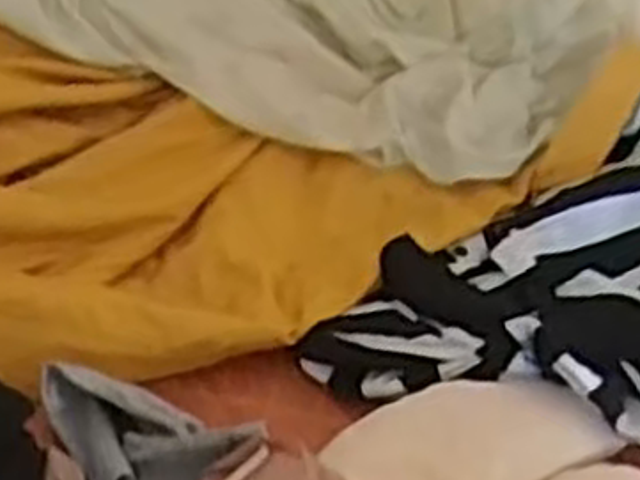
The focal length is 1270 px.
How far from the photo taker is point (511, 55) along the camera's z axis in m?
1.24

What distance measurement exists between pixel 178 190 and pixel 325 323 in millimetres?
179

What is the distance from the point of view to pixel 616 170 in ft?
3.85

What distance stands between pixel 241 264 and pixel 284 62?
21.0cm

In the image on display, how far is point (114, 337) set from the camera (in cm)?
98.6

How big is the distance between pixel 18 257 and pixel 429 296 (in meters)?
0.34

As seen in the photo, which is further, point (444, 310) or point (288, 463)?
point (444, 310)

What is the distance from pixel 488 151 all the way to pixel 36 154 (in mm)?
408

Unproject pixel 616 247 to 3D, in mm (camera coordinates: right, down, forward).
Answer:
(253, 7, 1126)

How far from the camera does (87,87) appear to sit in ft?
3.73

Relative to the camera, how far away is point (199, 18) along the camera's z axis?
1.16m

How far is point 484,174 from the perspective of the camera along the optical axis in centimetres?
117.0

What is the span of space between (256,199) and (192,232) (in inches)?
2.63

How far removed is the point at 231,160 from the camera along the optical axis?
112.2 centimetres

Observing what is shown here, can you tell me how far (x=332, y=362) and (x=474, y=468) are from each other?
0.16 m

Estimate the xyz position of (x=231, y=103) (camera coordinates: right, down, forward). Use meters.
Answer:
(-0.081, -0.124, 1.156)

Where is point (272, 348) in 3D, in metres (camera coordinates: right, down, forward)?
(-0.038, 0.087, 1.012)

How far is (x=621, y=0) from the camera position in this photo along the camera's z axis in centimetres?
122.8

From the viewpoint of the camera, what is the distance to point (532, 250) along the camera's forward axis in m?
1.10
